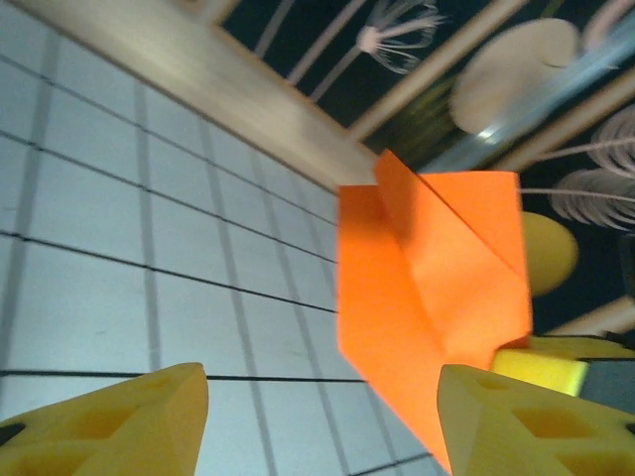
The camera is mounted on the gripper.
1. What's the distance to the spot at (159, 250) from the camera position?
About 0.374m.
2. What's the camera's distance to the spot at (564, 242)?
About 0.741m.
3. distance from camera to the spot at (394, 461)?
About 0.462m.
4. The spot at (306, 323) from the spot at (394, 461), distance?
About 0.192m.
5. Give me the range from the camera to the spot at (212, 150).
About 0.558m.
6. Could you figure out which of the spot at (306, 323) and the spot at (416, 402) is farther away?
The spot at (306, 323).
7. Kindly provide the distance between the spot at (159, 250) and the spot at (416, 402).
About 0.275m.
